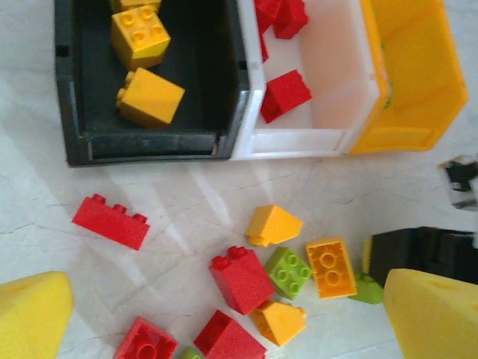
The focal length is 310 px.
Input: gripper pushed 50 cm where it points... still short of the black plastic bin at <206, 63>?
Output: Nope.
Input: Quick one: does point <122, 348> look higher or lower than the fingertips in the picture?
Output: In the picture, point <122, 348> appears lower than the fingertips.
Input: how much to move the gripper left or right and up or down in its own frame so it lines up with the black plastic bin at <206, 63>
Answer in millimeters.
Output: The gripper should go 16 mm left and 37 mm up.
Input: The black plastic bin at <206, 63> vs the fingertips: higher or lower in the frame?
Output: The black plastic bin at <206, 63> is higher in the frame.
